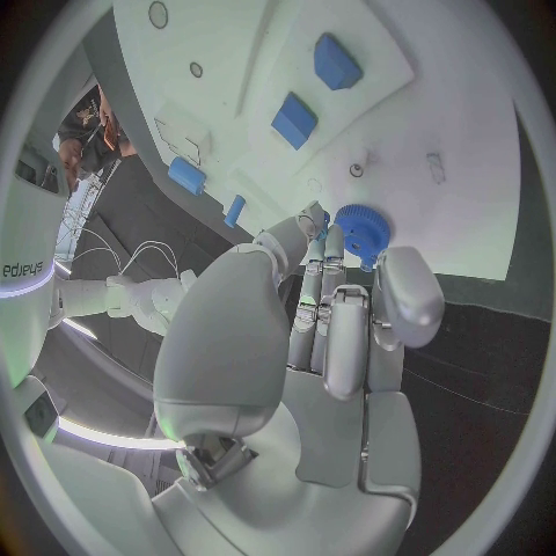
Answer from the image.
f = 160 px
Guess how far the spot at pixel 408,197 is from the lens. 8.7 centimetres
Could you estimate how far the blue gear at 361,228 is from the camera? 12.3 centimetres
Looking from the camera, how much further away is the spot at pixel 396,219 than the spot at pixel 417,203? 2.3 centimetres
Is the spot at pixel 155,224 nearer the camera than the spot at pixel 214,140 is? True or false? False
